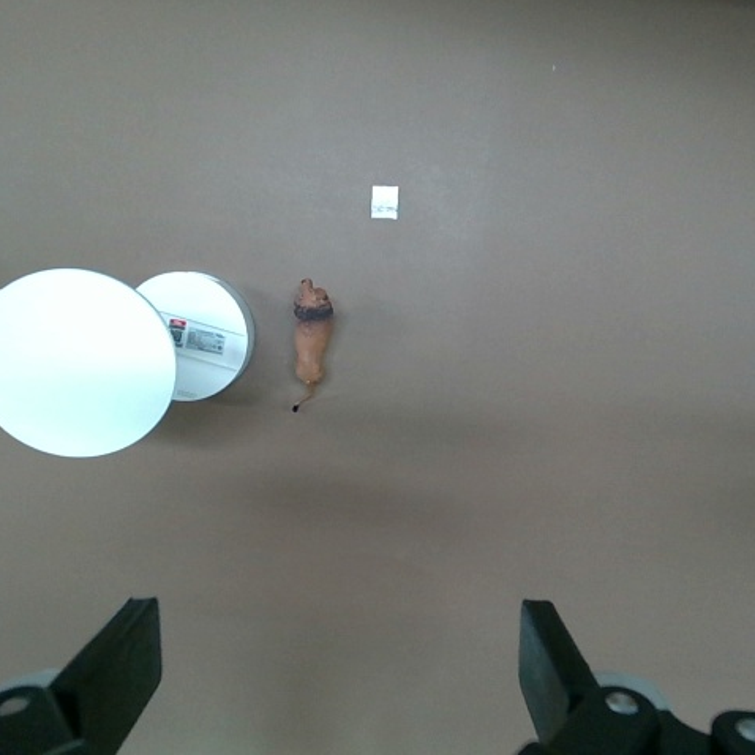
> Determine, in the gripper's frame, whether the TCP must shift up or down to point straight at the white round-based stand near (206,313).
up
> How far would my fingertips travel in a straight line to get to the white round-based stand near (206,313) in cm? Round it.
43
